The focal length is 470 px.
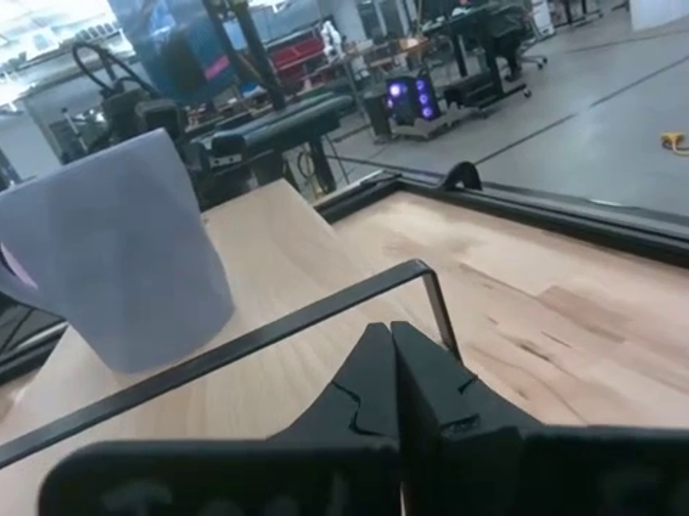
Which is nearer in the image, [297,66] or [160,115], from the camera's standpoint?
[160,115]

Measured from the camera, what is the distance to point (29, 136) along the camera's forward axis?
3.957 meters

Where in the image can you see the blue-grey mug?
(112, 250)

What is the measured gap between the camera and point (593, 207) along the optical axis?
2354 mm

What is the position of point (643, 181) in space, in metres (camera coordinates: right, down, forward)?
(1.544, -0.396, 2.418)

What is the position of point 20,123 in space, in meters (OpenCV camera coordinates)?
(-2.769, -1.149, 3.915)

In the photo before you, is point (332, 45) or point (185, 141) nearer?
point (185, 141)

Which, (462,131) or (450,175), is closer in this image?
(450,175)

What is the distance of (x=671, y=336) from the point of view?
31.9 cm

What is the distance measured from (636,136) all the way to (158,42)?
9.617 ft

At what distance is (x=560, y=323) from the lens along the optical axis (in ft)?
1.209

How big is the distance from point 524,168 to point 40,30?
157.86 inches

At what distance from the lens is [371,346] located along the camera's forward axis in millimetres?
90

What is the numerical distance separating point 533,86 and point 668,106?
6.309 ft

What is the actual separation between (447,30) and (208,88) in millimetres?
4322

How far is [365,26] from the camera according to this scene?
476.8cm

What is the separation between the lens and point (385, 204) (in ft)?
2.533

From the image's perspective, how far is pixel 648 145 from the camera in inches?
109.34
